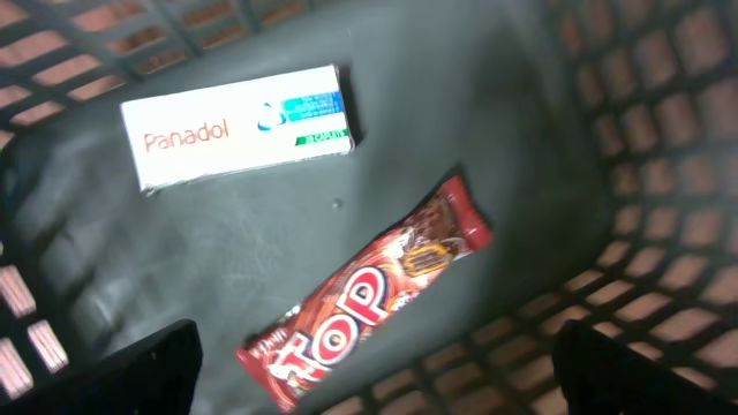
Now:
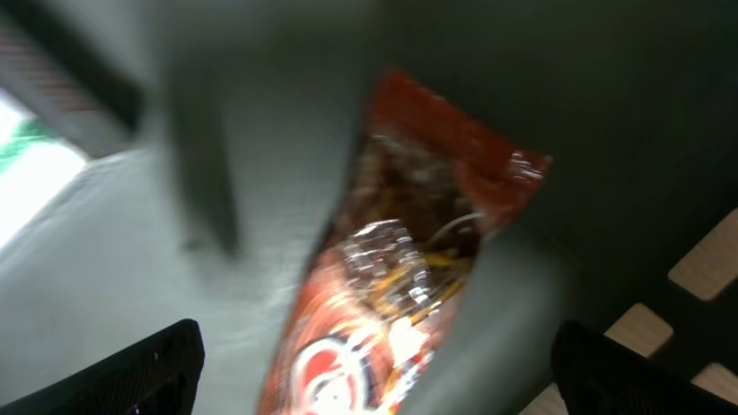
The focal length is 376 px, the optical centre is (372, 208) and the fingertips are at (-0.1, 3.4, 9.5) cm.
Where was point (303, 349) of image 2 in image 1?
[361, 268]
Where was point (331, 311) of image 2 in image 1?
[383, 257]
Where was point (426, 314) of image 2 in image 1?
[423, 273]
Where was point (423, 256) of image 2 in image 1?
[436, 245]
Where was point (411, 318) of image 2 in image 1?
[416, 273]
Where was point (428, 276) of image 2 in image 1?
[433, 255]
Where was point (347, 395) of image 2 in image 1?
[371, 297]
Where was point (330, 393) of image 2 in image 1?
[364, 293]
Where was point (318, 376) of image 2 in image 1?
[362, 283]
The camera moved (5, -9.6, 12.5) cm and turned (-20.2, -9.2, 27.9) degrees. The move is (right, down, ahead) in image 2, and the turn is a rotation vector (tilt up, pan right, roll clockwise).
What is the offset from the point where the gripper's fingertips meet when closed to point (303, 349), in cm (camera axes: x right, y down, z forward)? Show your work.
Same point in image 1: (361, 268)
Lens distortion: small
Without the rotation = (361, 268) rotated by (20.2, 9.2, -27.9) degrees = (418, 122)
Disparity in y = 122 - 349 = -227 px
Pixels from centre = 122 - 208 = -86 px
Depth = (focal length * move down - pixels from centre * move ahead) / disparity = (376 * (-9.6) - (-86) * 12.5) / (-227) = (-3609.6 - (-1075)) / (-227) = -2534.6 / (-227) = 11.2 cm
Right of the camera = (x - centre x) * depth / focal length = (303 - 372) * 11.2 / 376 = -2.1 cm
Down from the camera = (y - centre y) * depth / focal length = (349 - 208) * 11.2 / 376 = 4.2 cm
From the fingertips = (right, down, depth) - fingertips = (-2.1, 4.2, 11.2) - (-0.1, 3.4, 9.5) = (-2.0, 0.8, 1.7) cm
Between the fingers? maybe
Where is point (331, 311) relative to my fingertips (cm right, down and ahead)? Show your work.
Same point in image 1: (383, 257)
Lens distortion: small
Without the rotation = (383, 257) rotated by (20.2, 9.2, -27.9) degrees = (433, 101)
Disparity in y = 101 - 311 = -210 px
Pixels from centre = 101 - 208 = -107 px
Depth = (focal length * move down - pixels from centre * move ahead) / disparity = (376 * (-9.6) - (-107) * 12.5) / (-210) = (-3609.6 - (-1337.5)) / (-210) = -2272.1 / (-210) = 10.8 cm
Right of the camera = (x - centre x) * depth / focal length = (331 - 372) * 10.8 / 376 = -1.2 cm
Down from the camera = (y - centre y) * depth / focal length = (311 - 208) * 10.8 / 376 = 3.0 cm
From the fingertips = (right, down, depth) - fingertips = (-1.2, 3.0, 10.8) - (-0.1, 3.4, 9.5) = (-1.1, -0.4, 1.3) cm
Between the fingers? maybe
